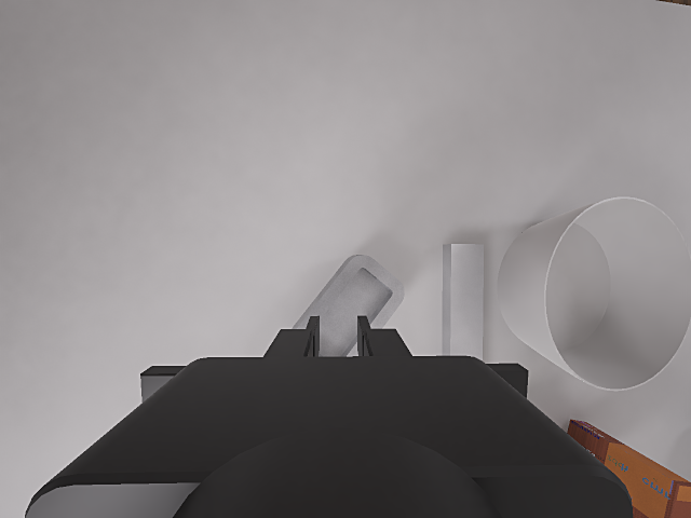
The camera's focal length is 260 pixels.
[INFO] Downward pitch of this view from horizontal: 79°
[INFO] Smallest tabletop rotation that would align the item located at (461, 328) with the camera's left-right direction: 90°
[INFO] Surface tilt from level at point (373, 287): 1°
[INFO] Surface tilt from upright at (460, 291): 90°
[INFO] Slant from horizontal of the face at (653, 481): 90°
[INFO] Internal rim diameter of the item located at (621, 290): 0.132 m
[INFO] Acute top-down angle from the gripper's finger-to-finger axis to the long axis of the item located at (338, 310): 51°
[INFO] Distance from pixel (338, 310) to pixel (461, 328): 0.098 m
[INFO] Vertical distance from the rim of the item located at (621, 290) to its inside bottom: 0.046 m
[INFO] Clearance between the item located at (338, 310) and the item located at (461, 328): 0.040 m
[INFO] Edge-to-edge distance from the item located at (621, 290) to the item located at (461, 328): 0.019 m
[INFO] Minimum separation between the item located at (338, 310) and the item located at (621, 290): 0.085 m
